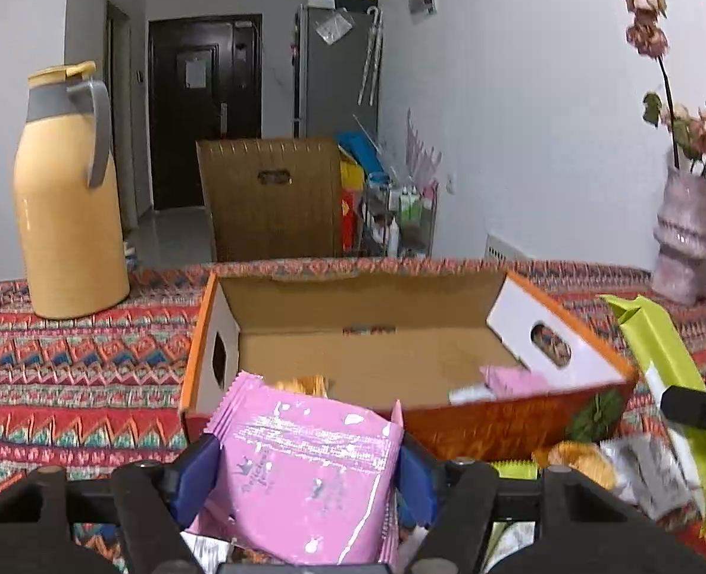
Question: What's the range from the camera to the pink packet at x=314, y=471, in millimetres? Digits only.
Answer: 131

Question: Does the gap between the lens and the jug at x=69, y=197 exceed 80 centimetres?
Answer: No.

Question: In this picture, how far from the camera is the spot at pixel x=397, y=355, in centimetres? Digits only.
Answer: 43.9

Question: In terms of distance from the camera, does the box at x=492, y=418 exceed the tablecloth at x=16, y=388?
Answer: No.

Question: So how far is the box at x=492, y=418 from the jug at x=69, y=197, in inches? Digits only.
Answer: 18.8

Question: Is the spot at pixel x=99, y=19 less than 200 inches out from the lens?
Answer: Yes.

